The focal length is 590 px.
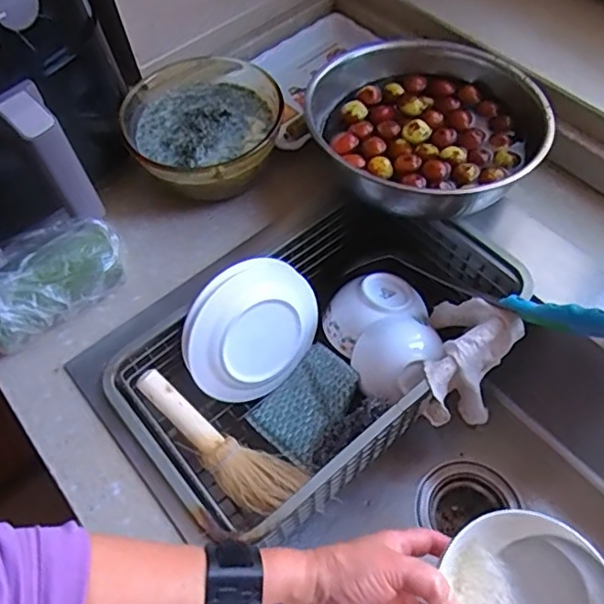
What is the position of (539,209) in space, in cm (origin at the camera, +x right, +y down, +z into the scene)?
(24.7, -9.6, 61.3)

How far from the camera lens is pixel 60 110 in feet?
2.11

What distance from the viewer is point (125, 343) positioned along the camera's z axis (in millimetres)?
554

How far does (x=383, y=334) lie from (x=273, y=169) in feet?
0.73

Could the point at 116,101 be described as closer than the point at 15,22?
No

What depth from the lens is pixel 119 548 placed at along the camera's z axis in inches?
13.97

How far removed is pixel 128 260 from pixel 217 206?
0.11 meters

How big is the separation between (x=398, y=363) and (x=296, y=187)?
0.22 meters

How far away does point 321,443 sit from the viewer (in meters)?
0.59

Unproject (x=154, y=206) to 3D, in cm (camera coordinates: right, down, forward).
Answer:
(-16.7, -10.9, 66.6)

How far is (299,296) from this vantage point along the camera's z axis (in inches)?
24.02

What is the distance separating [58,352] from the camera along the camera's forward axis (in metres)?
0.56

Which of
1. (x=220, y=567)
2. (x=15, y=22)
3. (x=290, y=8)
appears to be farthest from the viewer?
(x=290, y=8)

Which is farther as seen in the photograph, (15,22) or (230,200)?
(230,200)

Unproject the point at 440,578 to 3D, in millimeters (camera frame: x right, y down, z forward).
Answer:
(89, 178, 379)

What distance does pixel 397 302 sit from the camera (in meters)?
0.62

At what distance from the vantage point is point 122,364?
543mm

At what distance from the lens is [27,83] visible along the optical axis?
507 mm

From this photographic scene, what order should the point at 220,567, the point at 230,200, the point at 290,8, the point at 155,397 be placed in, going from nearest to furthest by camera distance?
the point at 220,567 → the point at 155,397 → the point at 230,200 → the point at 290,8

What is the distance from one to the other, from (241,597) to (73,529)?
0.11 m

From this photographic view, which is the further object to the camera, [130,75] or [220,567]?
[130,75]

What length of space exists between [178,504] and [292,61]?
1.831 feet

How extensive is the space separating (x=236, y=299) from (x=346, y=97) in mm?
272
